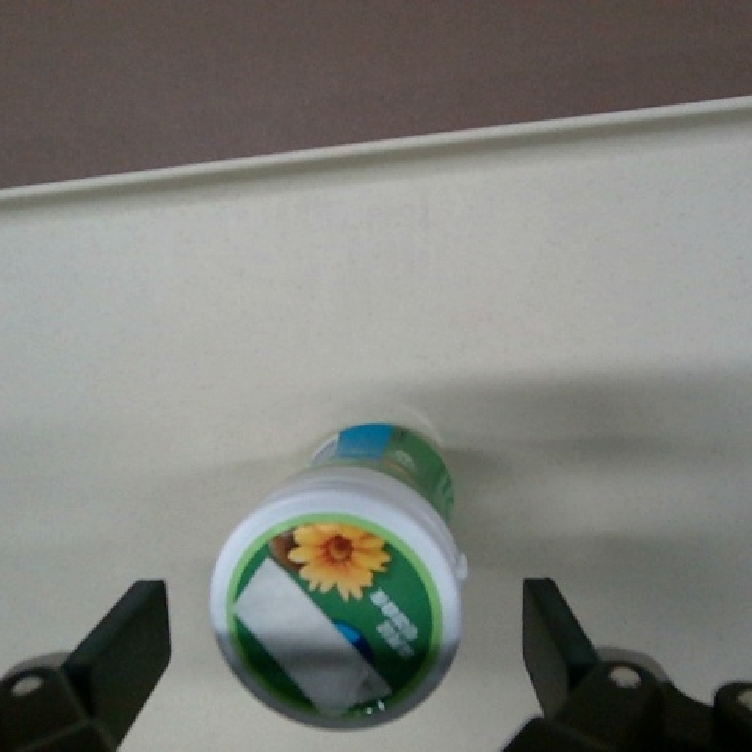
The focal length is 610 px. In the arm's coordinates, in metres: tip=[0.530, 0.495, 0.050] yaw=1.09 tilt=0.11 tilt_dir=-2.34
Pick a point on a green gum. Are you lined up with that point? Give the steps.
Green gum: at (343, 608)
Going straight down, the gripper lands at: (348, 584)
Error right in the image ≈ 0.003 m
Error up in the image ≈ 0.006 m (as if seen from straight overhead; perspective puts the point's pixel below the landing spot)
Image right, in the arm's axes = (cos(yaw), sin(yaw)) = (cos(1.09), sin(1.09)) = (0.462, 0.887)
Image up, in the arm's axes = (-sin(yaw), cos(yaw)) = (-0.887, 0.462)
Move = error right × image right + error up × image up = 0.003 × (0.462, 0.887) + 0.006 × (-0.887, 0.462) = (-0.004, 0.005) m
New position = tip + move = (0.530, 0.495) + (-0.004, 0.005) = (0.526, 0.500) m
Length of the move = √((-0.004)² + 0.005²) = 0.006 m
Lined up (within 0.02 m)? 0.006 < 0.02, so yes
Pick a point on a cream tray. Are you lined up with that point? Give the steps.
Cream tray: at (663, 314)
Going straight down, the gripper lands at: (348, 584)
Error right in the image ≈ 0.095 m
Error up in the image ≈ 0.067 m
Image right, in the arm's axes = (cos(yaw), sin(yaw)) = (cos(1.09), sin(1.09)) = (0.462, 0.887)
Image up, in the arm's axes = (-sin(yaw), cos(yaw)) = (-0.887, 0.462)
Move = error right × image right + error up × image up = 0.095 × (0.462, 0.887) + 0.067 × (-0.887, 0.462) = (-0.016, 0.115) m
New position = tip + move = (0.530, 0.495) + (-0.016, 0.115) = (0.514, 0.610) m
Length of the move = √((-0.016)² + 0.115²) = 0.116 m
Lined up (within 0.02 m)? 0.116 ≥ 0.02, so no
